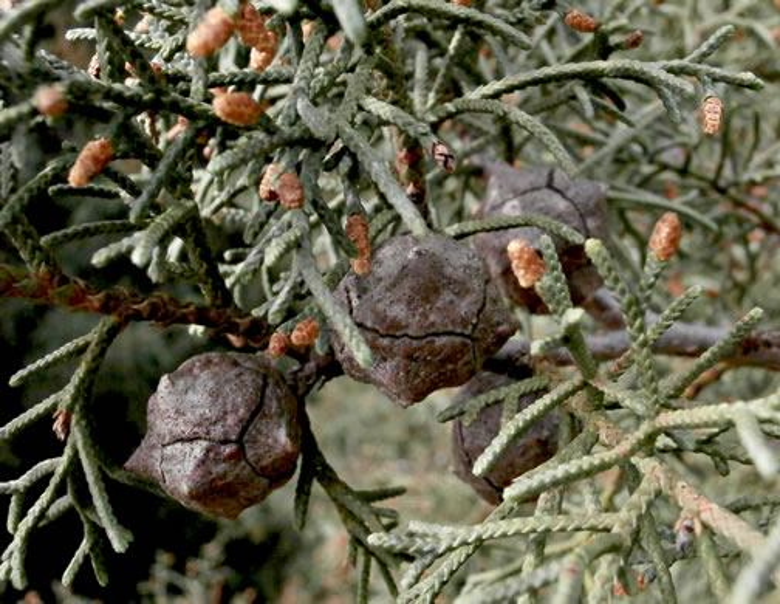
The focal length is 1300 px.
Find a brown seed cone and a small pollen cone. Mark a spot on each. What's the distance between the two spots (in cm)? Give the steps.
Brown seed cone: at (423, 316), depth ~ 17.9 cm
Small pollen cone: at (211, 33), depth ~ 15.3 cm
Offset in the image plane ~ 4.2 cm
Depth offset = 17.9 - 15.3 = 2.6 cm
Total distance = sqrt(offset in the image plane**2 + depth offset**2) = sqrt(4.2**2 + 2.6**2) = 4.9 cm
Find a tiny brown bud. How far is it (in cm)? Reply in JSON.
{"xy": [359, 243], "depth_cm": 17.8}
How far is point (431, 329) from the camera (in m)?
0.180
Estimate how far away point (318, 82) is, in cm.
18.3
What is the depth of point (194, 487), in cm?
18.5
